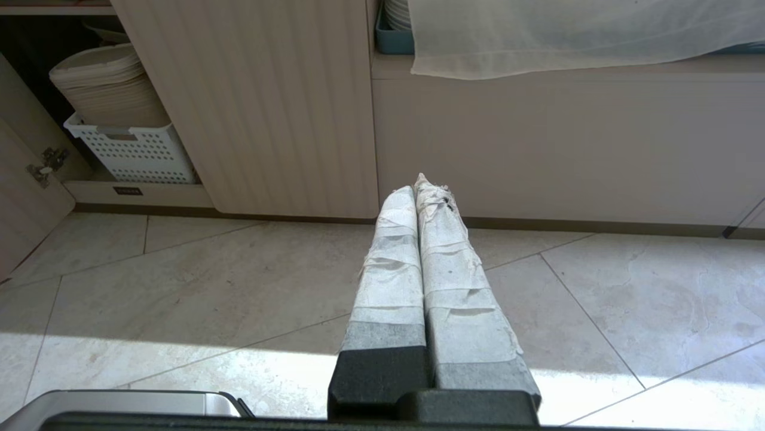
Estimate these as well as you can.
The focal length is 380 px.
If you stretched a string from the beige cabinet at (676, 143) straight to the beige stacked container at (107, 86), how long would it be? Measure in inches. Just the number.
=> 44.8
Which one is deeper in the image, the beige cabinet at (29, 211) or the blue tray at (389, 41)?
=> beige cabinet
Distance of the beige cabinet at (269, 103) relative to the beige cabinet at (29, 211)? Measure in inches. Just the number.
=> 26.2
